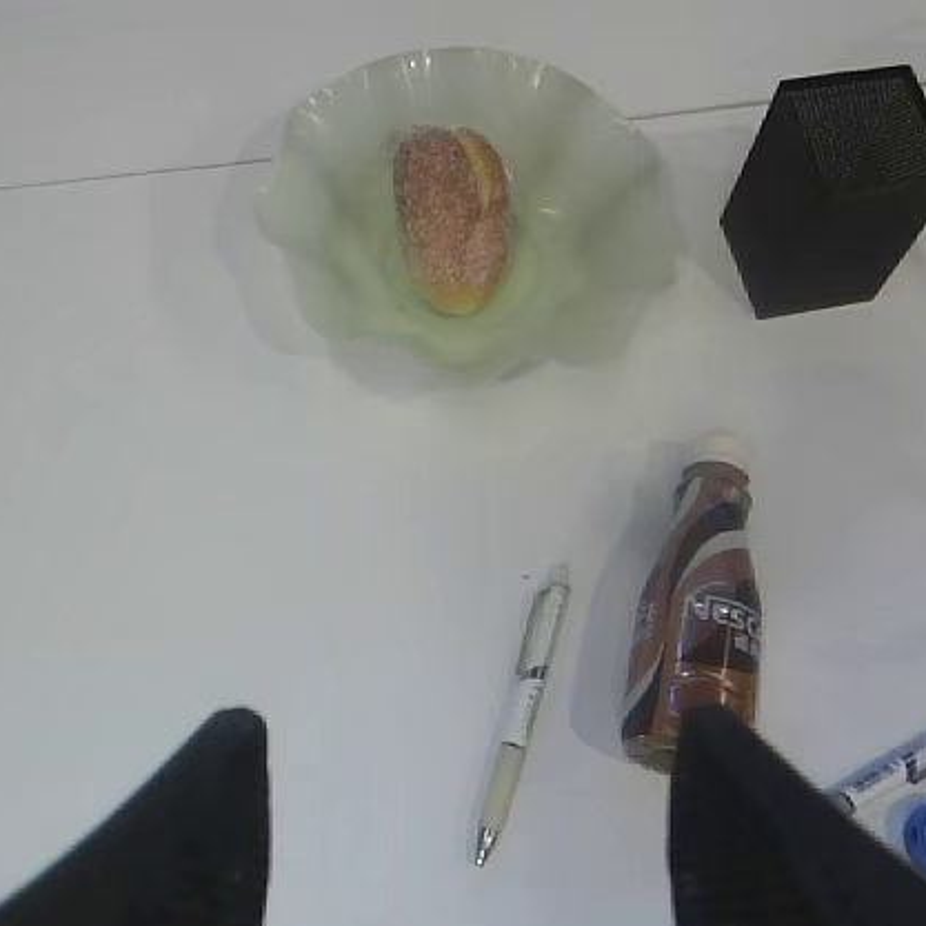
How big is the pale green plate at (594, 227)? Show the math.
Real size ≈ 21.7 cm
Opposite edges: (279, 158), (673, 266)
Apparent size = √((673 − 279)² + (266 − 158)²) = 409 px
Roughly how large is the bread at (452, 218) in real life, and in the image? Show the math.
Real size ≈ 9.7 cm
Opposite edges: (448, 130), (457, 314)
Apparent size = √((457 − 448)² + (314 − 130)²) = 184 px
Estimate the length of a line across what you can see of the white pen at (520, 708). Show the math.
Real size ≈ 14.8 cm
Opposite edges: (478, 864), (560, 566)
Apparent size = √((560 − 478)² + (864 − 566)²) = 309 px
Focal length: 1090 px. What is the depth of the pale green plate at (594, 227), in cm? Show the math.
Distance = focal length × real size / apparent size = 1090 × 21.7 / 409 = 57.8 cm
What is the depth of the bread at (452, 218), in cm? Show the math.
Distance = focal length × real size / apparent size = 1090 × 9.7 / 184 = 57.5 cm
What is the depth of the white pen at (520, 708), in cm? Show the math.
Distance = focal length × real size / apparent size = 1090 × 14.8 / 309 = 52.2 cm
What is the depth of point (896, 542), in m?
0.565
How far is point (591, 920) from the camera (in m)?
0.482
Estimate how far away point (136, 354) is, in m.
0.587
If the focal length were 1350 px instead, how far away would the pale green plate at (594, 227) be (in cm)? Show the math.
Distance = focal length × real size / apparent size = 1350 × 21.7 / 409 = 71.6 cm
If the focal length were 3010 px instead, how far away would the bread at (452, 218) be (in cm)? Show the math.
Distance = focal length × real size / apparent size = 3010 × 9.7 / 184 = 158.7 cm
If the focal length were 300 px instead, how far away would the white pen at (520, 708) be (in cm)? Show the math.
Distance = focal length × real size / apparent size = 300 × 14.8 / 309 = 14.4 cm
